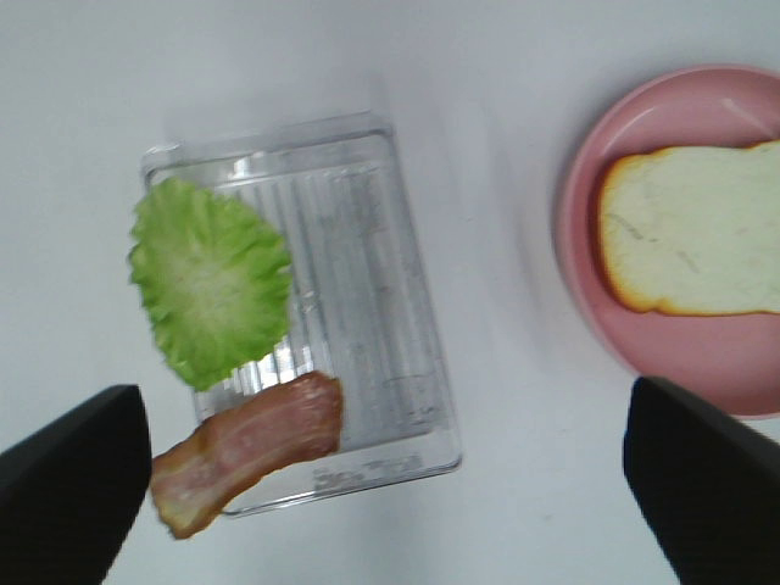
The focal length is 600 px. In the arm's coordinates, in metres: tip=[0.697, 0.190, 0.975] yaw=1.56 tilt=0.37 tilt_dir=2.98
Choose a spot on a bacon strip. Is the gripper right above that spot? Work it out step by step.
Bacon strip: at (288, 425)
Where the gripper would land: (355, 317)
Offset right in the picture ≈ -0.037 m
Offset up in the picture ≈ -0.063 m
Picture right, in the arm's axes = (cos(yaw), sin(yaw)) = (cos(1.56), sin(1.56)) = (0.011, 1.000)
Picture up, in the arm's axes = (-sin(yaw), cos(yaw)) = (-1.000, 0.011)
Move = offset right × picture right + offset up × picture up = -0.037 × (0.011, 1.000) + (-0.063) × (-1.000, 0.011) = (0.063, -0.038) m
Target = tip + move = (0.697, 0.190) + (0.063, -0.038) = (0.760, 0.152) m
Length of the move = √(0.063² + (-0.038)²) = 0.074 m
Lined up (within 0.02 m)? 0.074 ≥ 0.02, so no
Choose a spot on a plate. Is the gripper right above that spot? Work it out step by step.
Plate: at (724, 358)
Where the gripper would land: (355, 317)
Offset right in the picture ≈ 0.226 m
Offset up in the picture ≈ -0.021 m
Picture right, in the arm's axes = (cos(yaw), sin(yaw)) = (cos(1.56), sin(1.56)) = (0.011, 1.000)
Picture up, in the arm's axes = (-sin(yaw), cos(yaw)) = (-1.000, 0.011)
Move = offset right × picture right + offset up × picture up = 0.226 × (0.011, 1.000) + (-0.021) × (-1.000, 0.011) = (0.023, 0.226) m
Target = tip + move = (0.697, 0.190) + (0.023, 0.226) = (0.720, 0.416) m
Length of the move = √(0.023² + 0.226²) = 0.227 m
Lined up (within 0.02 m)? 0.227 ≥ 0.02, so no
